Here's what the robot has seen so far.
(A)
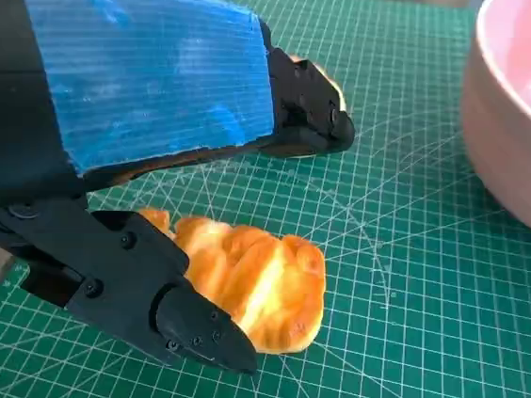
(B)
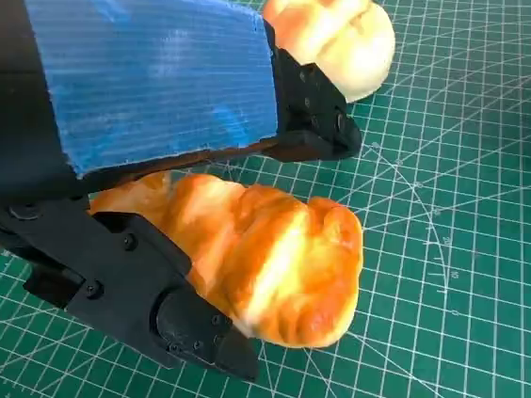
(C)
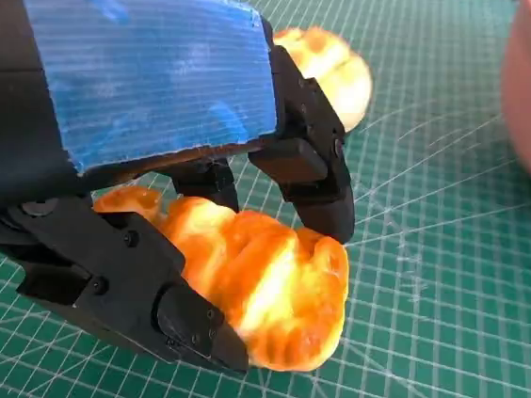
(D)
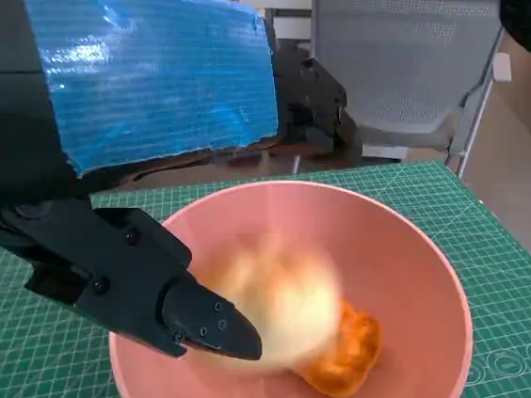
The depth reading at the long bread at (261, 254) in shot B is 0.12 m.
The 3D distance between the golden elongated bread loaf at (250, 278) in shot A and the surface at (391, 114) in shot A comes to 0.19 m.
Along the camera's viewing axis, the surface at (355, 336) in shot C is 0.16 m out.
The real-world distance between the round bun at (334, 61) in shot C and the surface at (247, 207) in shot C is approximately 0.10 m.
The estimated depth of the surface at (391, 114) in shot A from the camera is 0.29 m.
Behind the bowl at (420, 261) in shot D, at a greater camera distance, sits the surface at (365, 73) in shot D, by 0.66 m.
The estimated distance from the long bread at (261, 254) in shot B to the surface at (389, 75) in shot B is 0.16 m.
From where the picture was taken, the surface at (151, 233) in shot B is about 0.09 m away.
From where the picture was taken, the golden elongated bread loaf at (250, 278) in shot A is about 0.16 m away.
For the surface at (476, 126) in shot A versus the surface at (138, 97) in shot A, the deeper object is the surface at (476, 126) in shot A.
